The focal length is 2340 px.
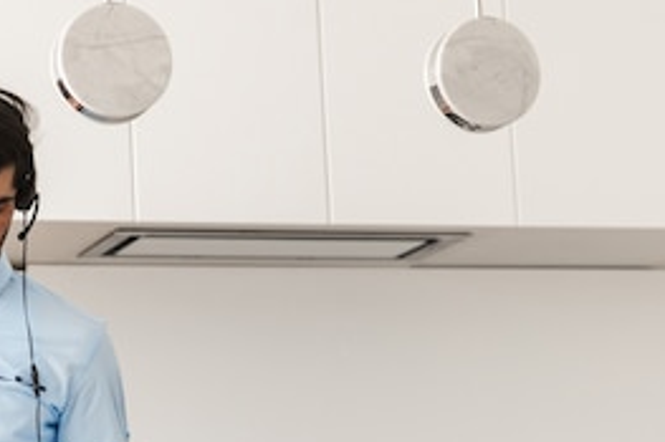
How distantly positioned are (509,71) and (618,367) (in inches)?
53.4

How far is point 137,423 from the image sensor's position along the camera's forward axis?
15.2 feet

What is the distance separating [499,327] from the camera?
495 cm

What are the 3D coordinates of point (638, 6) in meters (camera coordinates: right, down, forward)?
(0.60, -0.42, 4.67)

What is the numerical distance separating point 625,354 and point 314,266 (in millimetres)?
728

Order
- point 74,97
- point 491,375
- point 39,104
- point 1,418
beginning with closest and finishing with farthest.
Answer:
1. point 1,418
2. point 74,97
3. point 39,104
4. point 491,375

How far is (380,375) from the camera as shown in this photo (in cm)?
485

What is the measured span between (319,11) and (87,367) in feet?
5.20

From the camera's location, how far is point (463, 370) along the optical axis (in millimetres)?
4909

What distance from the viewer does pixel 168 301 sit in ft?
15.4

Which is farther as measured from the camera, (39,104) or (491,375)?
(491,375)

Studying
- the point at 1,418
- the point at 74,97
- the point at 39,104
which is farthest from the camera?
the point at 39,104

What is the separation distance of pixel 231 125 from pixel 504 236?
2.11ft

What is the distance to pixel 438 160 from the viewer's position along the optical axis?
4.46m

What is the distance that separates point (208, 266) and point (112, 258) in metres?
0.23

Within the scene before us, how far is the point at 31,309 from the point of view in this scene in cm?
303

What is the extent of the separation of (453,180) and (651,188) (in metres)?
0.42

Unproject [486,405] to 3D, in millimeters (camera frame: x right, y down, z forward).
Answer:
(323, 387, 4916)

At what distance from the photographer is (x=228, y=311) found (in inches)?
187

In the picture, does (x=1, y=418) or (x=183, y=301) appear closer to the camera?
(x=1, y=418)

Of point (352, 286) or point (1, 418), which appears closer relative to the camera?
point (1, 418)

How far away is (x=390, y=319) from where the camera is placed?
16.0ft

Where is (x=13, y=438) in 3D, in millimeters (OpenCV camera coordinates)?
(-404, 276, 2951)
